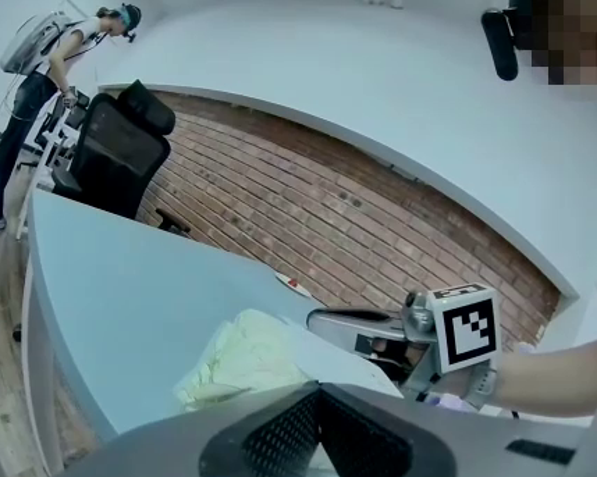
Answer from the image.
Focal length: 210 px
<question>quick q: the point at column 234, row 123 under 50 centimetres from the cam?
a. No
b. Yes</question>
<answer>a.</answer>
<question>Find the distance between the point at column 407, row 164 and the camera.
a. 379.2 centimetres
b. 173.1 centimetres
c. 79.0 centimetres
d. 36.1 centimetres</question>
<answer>c.</answer>
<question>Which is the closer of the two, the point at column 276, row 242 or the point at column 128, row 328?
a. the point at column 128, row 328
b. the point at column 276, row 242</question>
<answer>a.</answer>
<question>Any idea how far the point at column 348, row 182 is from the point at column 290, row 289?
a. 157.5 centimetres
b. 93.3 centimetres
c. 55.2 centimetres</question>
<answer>c.</answer>
